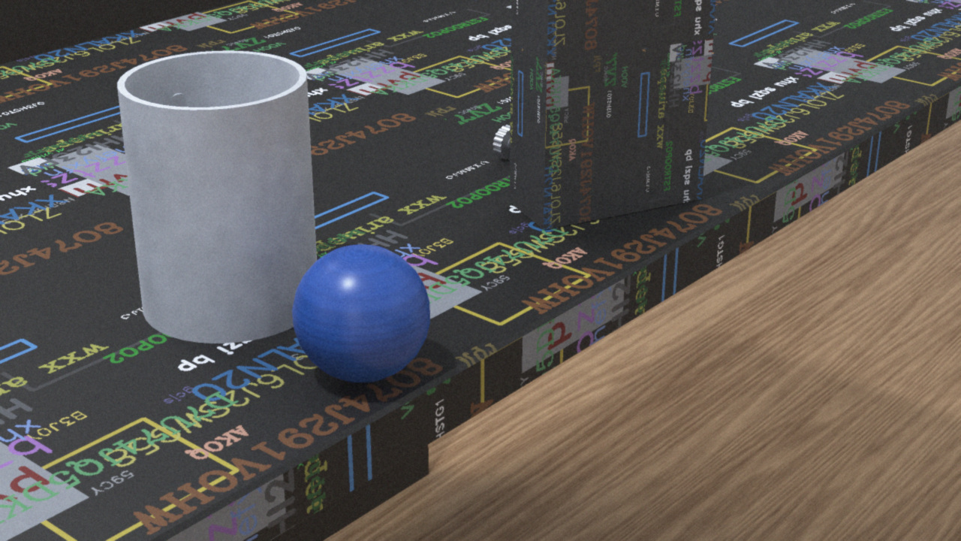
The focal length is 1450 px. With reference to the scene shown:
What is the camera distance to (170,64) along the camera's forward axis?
65.0 centimetres

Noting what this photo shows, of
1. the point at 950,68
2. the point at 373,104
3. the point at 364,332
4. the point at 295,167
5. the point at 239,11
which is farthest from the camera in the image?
the point at 239,11

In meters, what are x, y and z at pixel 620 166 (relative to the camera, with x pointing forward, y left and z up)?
(0.747, -0.072, 0.054)

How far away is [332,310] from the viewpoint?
57.2 centimetres

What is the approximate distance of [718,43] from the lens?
103.6 cm

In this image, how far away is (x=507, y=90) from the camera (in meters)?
0.943

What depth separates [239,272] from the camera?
0.621 meters

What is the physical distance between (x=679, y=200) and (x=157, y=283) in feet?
0.942

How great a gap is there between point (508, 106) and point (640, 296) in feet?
0.787

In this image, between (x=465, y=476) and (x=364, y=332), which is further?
(x=465, y=476)

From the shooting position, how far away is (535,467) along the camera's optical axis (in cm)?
187.0

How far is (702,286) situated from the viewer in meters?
2.342

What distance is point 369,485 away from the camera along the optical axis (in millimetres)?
1766

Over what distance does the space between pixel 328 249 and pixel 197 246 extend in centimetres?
11.7

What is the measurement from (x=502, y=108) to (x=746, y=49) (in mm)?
213

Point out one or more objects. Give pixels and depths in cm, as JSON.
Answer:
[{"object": "ball", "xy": [361, 313], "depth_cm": 57.0}]

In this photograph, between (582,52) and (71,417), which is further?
(582,52)

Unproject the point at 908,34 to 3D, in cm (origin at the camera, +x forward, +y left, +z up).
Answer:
(105.6, -31.1, 17.1)
